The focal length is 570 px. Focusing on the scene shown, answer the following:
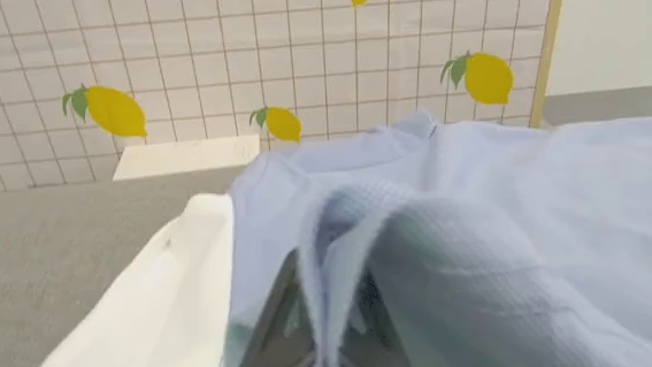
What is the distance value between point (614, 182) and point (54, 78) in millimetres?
789

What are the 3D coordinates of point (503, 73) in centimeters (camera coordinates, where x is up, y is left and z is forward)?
(17.9, -28.5, 93.0)

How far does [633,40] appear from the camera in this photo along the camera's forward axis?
1108mm

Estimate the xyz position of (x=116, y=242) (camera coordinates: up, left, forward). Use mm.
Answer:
(-34, 124, 325)

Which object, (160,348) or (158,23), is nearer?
(160,348)

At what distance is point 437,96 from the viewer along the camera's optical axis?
36.81 inches

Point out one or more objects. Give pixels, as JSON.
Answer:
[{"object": "garment", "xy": [604, 313]}]

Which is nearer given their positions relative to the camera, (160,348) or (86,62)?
(160,348)

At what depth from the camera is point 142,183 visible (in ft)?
1.300

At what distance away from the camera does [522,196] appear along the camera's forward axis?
1.072 ft

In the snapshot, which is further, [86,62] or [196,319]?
[86,62]

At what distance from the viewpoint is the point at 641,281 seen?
259mm

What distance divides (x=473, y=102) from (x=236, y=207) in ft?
2.365

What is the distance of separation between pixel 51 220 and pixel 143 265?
11.7 cm

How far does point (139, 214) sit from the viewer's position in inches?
13.95

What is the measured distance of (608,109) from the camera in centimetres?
119.5

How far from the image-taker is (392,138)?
38.9 centimetres

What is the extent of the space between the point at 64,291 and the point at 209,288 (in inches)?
3.49
